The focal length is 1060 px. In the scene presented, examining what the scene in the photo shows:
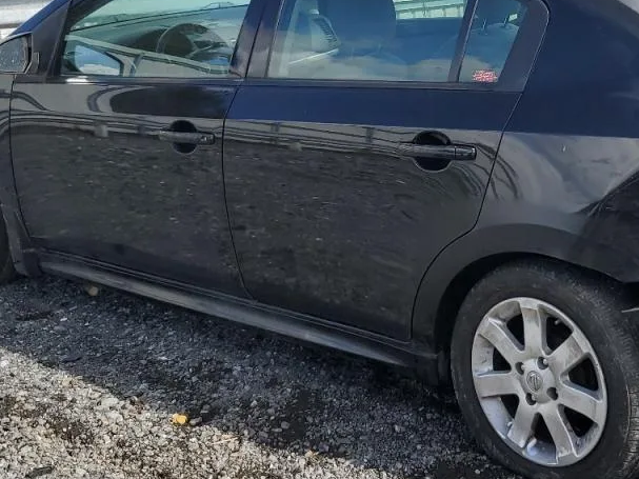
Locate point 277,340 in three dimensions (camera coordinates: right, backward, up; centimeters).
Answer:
(-17, -441, -41)

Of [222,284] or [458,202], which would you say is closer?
[458,202]

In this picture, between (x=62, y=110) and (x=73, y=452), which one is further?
(x=62, y=110)

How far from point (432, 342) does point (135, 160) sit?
144 cm

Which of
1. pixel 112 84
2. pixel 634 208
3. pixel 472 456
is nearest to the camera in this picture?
pixel 634 208

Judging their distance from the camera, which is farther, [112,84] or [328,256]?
[112,84]

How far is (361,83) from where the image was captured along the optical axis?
3.44 meters

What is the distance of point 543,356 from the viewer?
3071 millimetres

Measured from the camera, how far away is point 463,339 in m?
3.25

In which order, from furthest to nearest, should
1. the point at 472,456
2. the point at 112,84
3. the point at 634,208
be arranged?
the point at 112,84 > the point at 472,456 > the point at 634,208

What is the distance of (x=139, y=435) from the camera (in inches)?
147

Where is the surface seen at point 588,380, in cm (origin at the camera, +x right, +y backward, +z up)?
(78, -302, -41)

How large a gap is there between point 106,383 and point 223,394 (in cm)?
48

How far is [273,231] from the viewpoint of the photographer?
372 centimetres

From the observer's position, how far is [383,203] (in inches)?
132

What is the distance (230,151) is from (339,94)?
0.50 m

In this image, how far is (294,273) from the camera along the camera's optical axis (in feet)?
12.2

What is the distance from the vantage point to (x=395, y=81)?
337 cm

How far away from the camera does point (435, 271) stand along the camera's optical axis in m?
3.26

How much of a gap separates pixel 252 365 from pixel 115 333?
73 cm

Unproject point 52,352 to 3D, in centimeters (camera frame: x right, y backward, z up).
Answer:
(-107, -445, -45)

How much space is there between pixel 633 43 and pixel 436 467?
1.46 meters

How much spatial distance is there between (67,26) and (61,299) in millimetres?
1274
